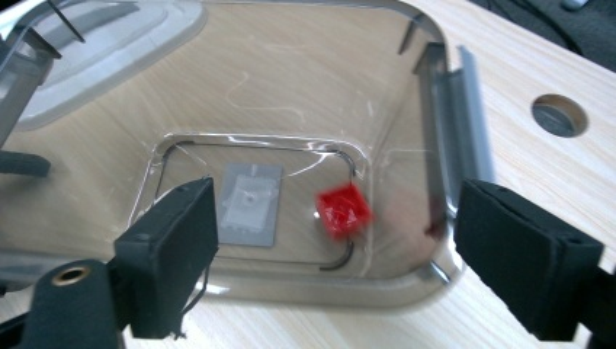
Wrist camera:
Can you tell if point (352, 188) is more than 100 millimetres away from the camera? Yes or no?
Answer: Yes.
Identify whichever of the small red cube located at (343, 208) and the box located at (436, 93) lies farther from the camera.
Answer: The small red cube.
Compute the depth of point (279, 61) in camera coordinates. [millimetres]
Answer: 222 millimetres.
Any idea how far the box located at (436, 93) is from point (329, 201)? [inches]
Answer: 4.8 inches.
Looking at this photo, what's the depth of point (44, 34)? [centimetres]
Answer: 18.4 centimetres.
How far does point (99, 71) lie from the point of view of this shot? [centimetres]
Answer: 25.1 centimetres.
